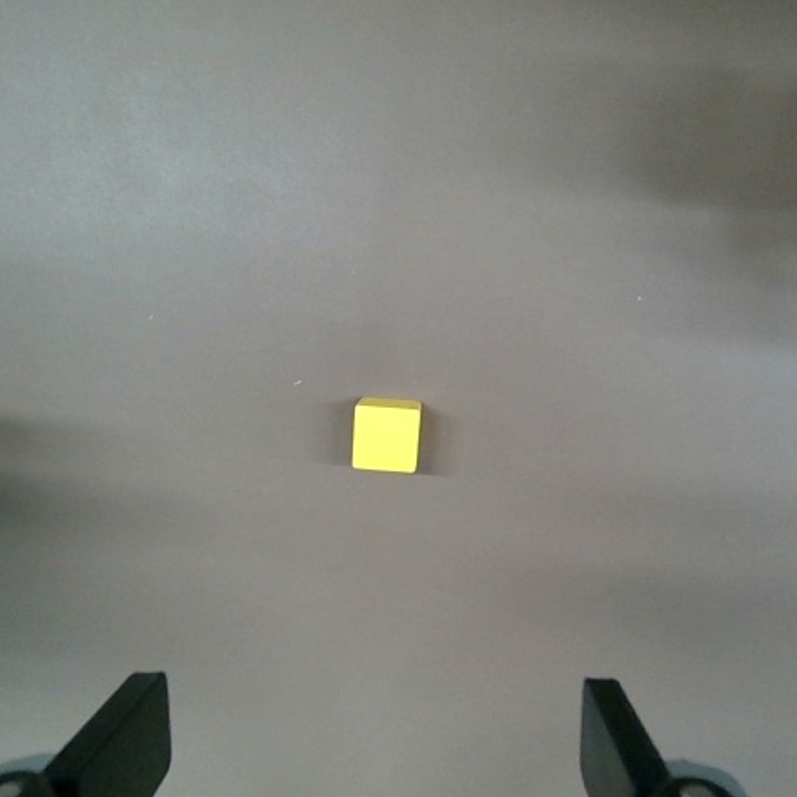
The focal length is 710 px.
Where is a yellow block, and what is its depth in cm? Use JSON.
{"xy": [384, 444], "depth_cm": 54.5}
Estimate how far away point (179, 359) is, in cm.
58.0
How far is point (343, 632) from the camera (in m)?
0.63
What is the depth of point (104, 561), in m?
0.62
